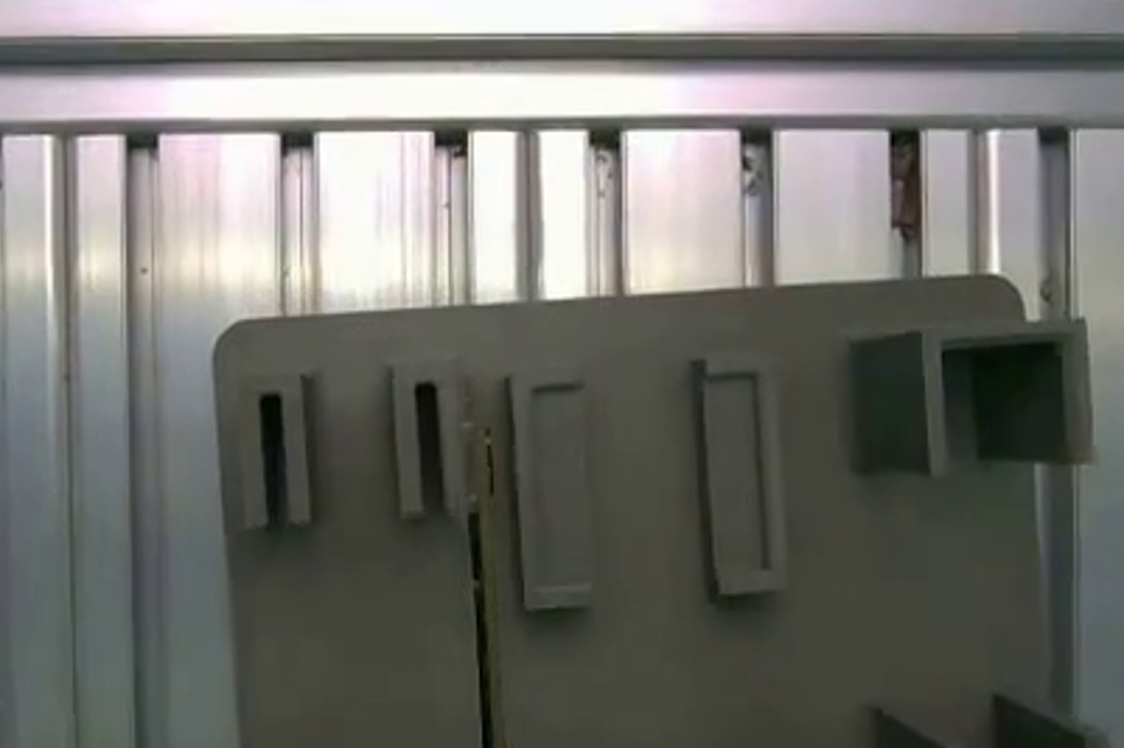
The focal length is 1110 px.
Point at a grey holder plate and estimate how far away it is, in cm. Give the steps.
Pixel: (735, 603)
Edge pixels: (238, 680), (1044, 636)
Span in pixels = sqrt((1044 - 238)^2 + (680 - 636)^2) = 807 px
Real span ≈ 20.6 cm
Distance from the camera = focal length * real span / span in pixels = 1110 * 20.6 / 807 = 28.3 cm
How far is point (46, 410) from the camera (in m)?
0.285
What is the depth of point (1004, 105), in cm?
28.9
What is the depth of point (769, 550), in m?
0.269
